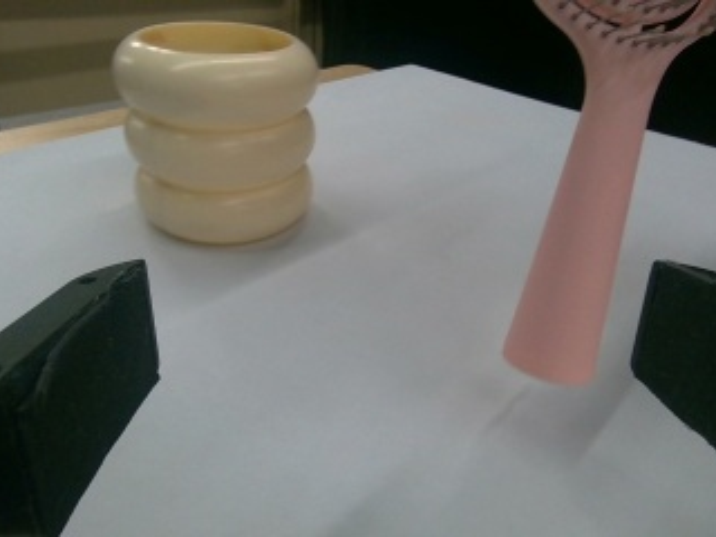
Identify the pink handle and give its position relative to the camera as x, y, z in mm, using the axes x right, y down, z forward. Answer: (69, 26, 157)
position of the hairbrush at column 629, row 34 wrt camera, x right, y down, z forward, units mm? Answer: (80, -64, 132)
